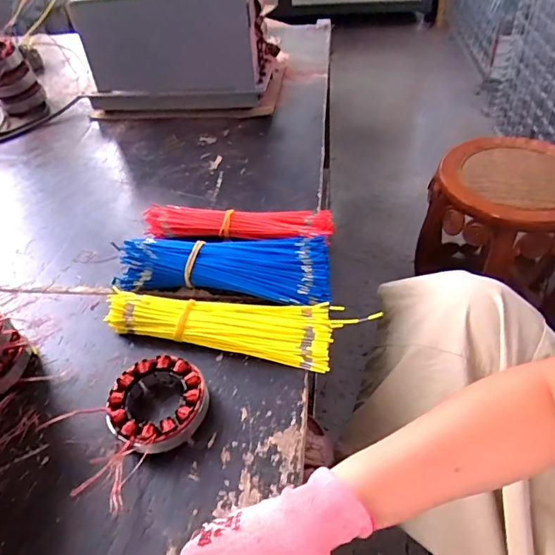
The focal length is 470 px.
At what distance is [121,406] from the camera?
16.74 inches

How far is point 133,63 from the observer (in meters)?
0.810

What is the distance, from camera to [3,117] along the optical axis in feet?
3.005

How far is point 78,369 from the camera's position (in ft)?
1.602

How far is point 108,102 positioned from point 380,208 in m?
0.955

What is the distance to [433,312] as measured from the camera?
1.736 ft

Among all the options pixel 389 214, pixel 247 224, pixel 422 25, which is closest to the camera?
pixel 247 224

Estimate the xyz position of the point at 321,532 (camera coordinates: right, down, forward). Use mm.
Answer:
(26, 152, 280)

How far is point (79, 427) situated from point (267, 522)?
0.787 feet

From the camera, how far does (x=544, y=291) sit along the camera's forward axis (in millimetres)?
1174

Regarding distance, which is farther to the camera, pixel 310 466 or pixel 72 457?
pixel 310 466

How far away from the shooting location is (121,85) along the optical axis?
0.843m

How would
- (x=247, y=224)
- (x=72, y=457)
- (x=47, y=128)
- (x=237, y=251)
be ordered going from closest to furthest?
(x=72, y=457) < (x=237, y=251) < (x=247, y=224) < (x=47, y=128)

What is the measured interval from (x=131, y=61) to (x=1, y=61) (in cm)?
23.7

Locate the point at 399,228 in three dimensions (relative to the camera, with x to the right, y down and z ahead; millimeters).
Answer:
(411, -166, 1580)

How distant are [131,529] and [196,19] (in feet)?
2.385

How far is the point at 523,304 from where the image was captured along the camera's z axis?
51.2 centimetres

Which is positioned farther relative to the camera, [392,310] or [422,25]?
[422,25]

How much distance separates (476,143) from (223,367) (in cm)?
85.6

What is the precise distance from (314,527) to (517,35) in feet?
5.064

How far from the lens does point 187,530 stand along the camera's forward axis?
36.7 cm

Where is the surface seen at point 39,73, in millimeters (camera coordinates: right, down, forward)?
(-556, -477, 1108)
